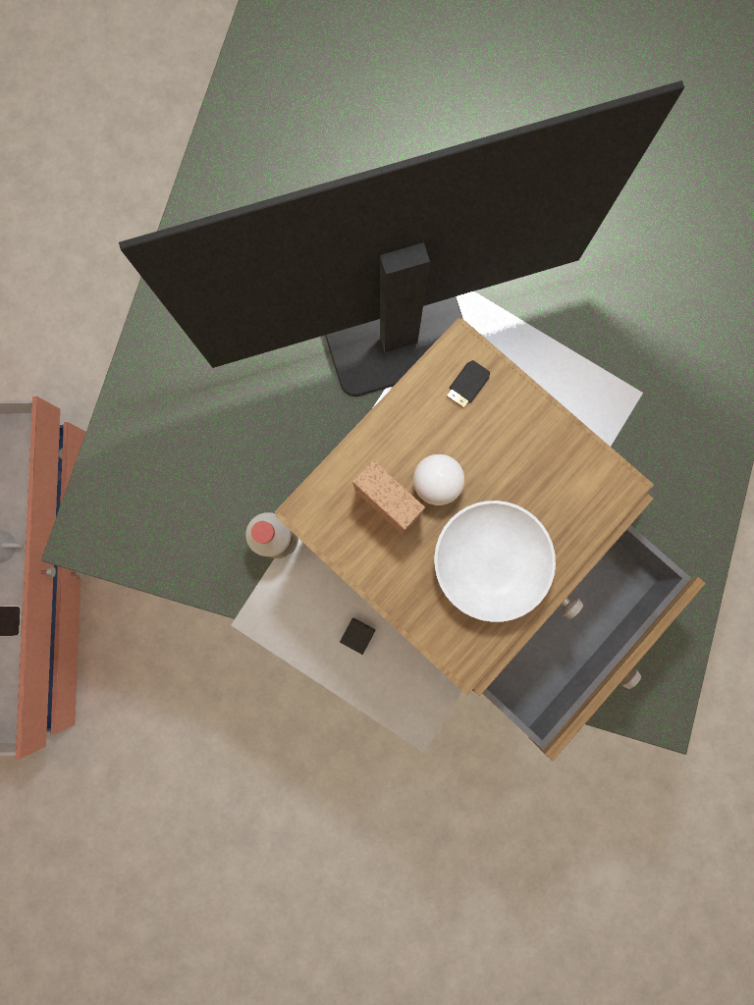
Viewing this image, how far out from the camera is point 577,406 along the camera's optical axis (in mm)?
1059

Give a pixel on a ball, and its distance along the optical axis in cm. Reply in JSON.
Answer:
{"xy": [439, 479], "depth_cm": 67.8}

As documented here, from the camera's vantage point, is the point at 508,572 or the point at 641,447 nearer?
the point at 508,572

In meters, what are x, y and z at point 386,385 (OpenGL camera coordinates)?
(0.015, 0.185, -1.054)

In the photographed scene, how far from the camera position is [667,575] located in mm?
878

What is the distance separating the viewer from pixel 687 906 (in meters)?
1.809

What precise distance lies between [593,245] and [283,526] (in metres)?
0.683

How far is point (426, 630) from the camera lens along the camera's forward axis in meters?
0.713

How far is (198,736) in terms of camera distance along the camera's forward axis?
6.138 ft

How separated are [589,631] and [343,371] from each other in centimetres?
53.6

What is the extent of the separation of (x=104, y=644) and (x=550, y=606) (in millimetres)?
1552

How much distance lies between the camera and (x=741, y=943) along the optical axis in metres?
1.797

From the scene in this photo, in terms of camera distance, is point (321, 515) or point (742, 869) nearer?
point (321, 515)

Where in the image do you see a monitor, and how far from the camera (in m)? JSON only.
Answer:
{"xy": [389, 238], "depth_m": 0.765}

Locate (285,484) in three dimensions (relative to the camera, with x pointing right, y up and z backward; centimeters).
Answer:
(-14.4, 2.8, -104.7)

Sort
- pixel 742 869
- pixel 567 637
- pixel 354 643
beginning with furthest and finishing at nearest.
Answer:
pixel 742 869, pixel 354 643, pixel 567 637

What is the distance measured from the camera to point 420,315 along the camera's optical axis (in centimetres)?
95.3

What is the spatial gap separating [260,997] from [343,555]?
5.510ft

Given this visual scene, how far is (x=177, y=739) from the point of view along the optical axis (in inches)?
73.63
